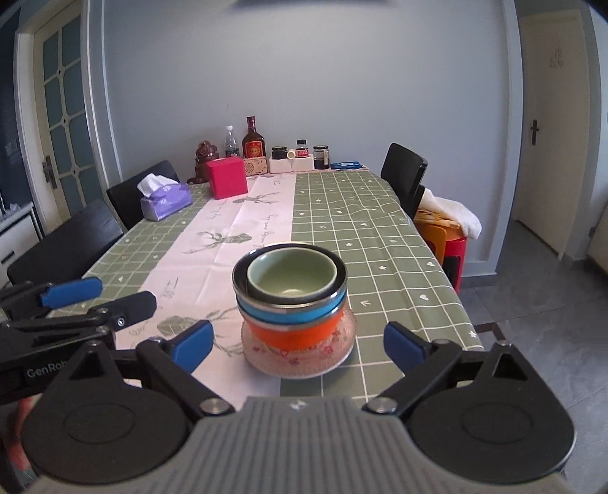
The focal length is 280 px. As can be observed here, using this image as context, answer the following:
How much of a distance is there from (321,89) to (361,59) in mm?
234

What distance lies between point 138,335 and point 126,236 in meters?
0.470

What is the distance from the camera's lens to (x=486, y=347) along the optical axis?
1.146m

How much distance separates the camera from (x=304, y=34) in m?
0.960

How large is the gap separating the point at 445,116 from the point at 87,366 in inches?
57.75

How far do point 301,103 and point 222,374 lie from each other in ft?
3.757

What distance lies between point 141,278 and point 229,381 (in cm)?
34.8

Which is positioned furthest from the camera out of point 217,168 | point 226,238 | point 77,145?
point 77,145

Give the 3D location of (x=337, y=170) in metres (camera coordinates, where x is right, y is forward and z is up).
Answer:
(0.163, 1.174, 0.367)

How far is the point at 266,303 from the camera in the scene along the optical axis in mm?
276

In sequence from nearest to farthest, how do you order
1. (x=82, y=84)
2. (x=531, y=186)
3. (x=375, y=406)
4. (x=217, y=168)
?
(x=375, y=406) < (x=217, y=168) < (x=82, y=84) < (x=531, y=186)

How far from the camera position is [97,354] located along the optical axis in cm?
6.8

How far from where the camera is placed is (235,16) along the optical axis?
2.988 ft

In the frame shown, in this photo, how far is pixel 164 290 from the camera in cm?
50.1

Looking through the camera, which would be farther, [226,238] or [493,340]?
[493,340]

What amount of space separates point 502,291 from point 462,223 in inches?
34.36

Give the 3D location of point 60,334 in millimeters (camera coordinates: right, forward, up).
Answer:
(-116, 98, -38)

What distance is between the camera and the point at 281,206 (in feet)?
2.689

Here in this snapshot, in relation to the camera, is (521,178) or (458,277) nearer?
(458,277)

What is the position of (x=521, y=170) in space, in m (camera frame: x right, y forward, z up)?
(2.239, 2.116, 0.864)

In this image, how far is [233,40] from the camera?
973mm

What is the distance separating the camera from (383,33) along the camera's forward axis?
36.80 inches

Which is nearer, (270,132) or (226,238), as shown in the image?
(226,238)
